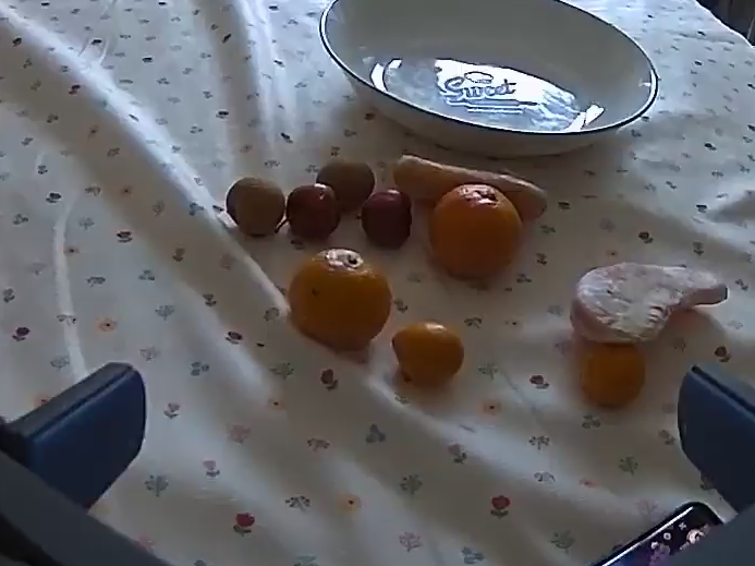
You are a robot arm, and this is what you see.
Operator: In the camera view, which way is the white plate located at (482, 68) from the small orange located at (337, 294): left or right?
Robot: Right.
Operator: The small orange located at (337, 294) doesn't move. Which direction in the frame, up or down, does the white plate located at (482, 68) have to travel to reach it?
Robot: Down.
Operator: The white plate located at (482, 68) is staying where it is; to get the small orange located at (337, 294) there, must it go farther from the camera or closer to it?
Robot: Farther.
Operator: Would a 85 millimetres gap between the fingers be wide enough for the small orange located at (337, 294)?
Robot: Yes.
